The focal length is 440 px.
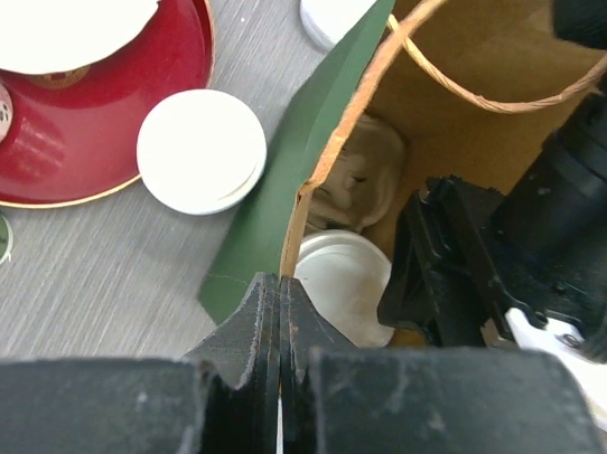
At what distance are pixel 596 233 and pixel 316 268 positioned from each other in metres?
0.159

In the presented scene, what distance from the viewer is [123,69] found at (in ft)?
1.342

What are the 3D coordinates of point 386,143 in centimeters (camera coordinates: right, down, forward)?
(7.5, -7.5, 40.1)

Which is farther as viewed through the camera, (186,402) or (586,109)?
(586,109)

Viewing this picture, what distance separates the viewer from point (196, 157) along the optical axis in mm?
299

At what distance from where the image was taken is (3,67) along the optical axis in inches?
13.94

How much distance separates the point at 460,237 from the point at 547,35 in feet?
0.438

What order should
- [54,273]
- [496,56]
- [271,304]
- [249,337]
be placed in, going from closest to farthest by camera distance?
[249,337]
[271,304]
[496,56]
[54,273]

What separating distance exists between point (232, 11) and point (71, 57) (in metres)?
0.162

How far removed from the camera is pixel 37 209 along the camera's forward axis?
0.390m

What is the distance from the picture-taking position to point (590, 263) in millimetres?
146

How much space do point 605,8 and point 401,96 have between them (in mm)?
224

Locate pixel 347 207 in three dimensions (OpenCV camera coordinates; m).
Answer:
(0.039, -0.017, 0.394)

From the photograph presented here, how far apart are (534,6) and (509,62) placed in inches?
1.49

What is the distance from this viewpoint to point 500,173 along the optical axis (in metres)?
0.269

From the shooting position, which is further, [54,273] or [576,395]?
[54,273]

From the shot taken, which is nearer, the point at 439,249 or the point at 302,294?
the point at 302,294

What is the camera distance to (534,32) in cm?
23.4

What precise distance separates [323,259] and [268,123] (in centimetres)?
20.4

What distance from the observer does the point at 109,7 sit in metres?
0.384

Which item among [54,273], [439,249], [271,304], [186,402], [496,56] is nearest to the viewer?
[186,402]

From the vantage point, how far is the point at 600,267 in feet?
0.473

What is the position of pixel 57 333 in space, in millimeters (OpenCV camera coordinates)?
(-220, 96, 382)
